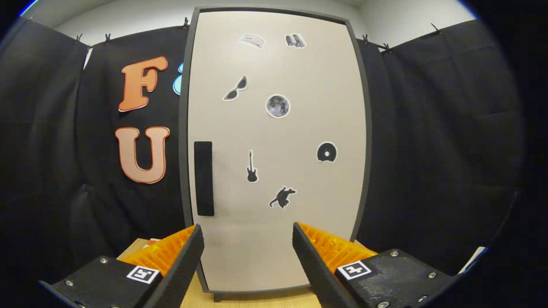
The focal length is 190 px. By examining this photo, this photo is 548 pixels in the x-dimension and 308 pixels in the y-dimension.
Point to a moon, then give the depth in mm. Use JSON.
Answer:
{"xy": [277, 106], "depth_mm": 322}

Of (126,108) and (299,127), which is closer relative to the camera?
(299,127)

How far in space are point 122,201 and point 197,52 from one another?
96.3cm

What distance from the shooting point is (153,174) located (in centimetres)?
77.9

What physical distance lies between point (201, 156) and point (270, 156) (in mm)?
116

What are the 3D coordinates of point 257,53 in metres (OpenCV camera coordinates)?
(-0.023, -0.212, 0.306)

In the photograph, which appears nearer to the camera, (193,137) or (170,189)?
(193,137)

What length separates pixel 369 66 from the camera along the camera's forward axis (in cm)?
101.1

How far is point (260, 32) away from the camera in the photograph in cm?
30.2

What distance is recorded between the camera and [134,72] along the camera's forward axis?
0.70 m

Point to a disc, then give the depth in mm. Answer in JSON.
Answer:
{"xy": [326, 153], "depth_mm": 348}

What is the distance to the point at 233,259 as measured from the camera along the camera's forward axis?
0.34 metres

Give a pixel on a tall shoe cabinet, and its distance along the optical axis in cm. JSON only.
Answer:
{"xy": [274, 152], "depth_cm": 32.9}

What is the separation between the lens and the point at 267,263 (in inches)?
14.00

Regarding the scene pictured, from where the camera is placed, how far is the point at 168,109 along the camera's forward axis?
765mm

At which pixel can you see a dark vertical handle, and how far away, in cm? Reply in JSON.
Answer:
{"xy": [203, 178], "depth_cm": 29.2}

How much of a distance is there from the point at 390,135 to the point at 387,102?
9.31 inches

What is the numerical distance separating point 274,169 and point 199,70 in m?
0.24

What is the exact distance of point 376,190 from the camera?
3.419 ft

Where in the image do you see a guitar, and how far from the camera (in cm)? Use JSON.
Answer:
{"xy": [252, 167], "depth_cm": 32.3}

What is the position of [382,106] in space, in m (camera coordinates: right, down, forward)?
(0.690, -0.324, 1.029)
